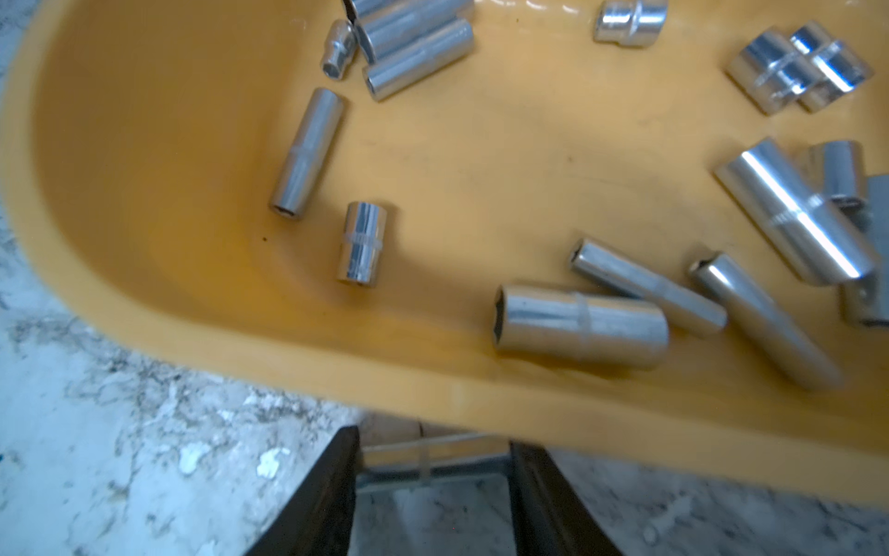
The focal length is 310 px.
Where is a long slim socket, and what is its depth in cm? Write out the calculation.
Location: (307, 155)
Opposite edges: (284, 216), (331, 91)
Apparent span = sqrt((331 - 284)^2 + (216 - 91)^2) = 134 px
Actual span ≈ 4.8 cm
Depth = focal length * actual span / apparent span = 310 * 4.8 / 134 = 11.1 cm
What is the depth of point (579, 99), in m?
0.126
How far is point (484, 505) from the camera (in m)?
0.096
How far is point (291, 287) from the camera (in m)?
0.107
